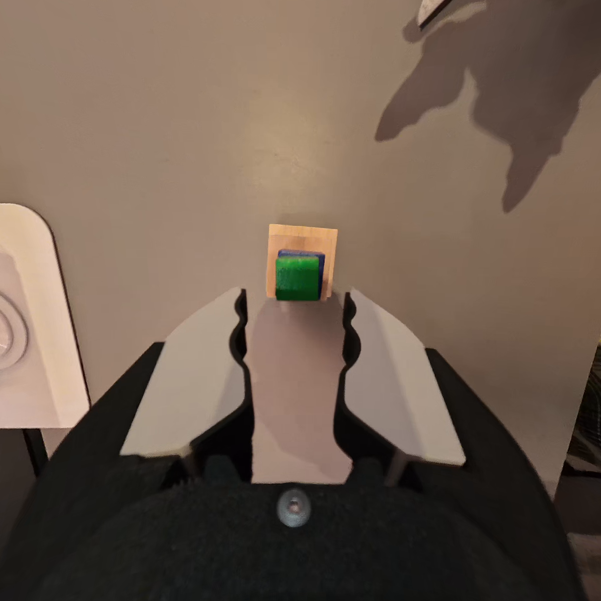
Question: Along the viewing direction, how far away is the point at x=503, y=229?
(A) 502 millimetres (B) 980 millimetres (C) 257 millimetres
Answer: (C)

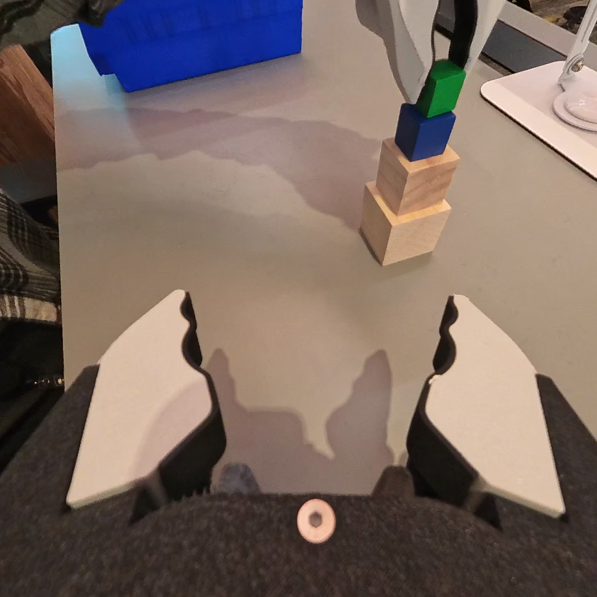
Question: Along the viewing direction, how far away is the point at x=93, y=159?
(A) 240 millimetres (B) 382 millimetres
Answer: (B)

